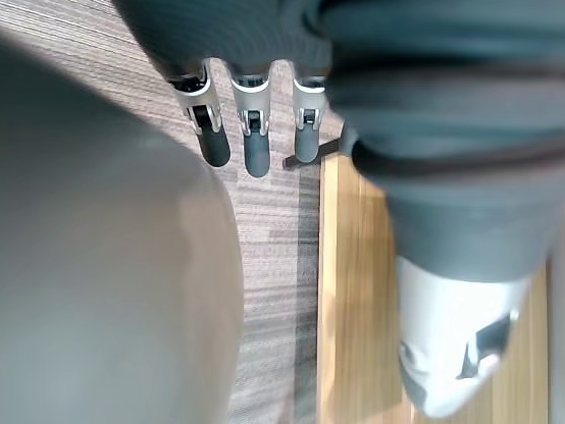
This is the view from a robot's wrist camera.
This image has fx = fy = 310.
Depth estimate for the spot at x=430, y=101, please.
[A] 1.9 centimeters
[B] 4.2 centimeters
B
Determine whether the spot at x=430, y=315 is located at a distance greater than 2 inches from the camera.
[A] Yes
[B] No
A
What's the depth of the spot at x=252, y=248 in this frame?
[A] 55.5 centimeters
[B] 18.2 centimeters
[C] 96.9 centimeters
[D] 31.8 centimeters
A
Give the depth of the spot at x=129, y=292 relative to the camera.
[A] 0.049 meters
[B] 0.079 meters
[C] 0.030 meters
B
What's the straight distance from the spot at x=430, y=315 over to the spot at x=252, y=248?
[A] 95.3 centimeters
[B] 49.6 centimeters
B
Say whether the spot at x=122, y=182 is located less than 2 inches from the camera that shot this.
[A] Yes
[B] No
B
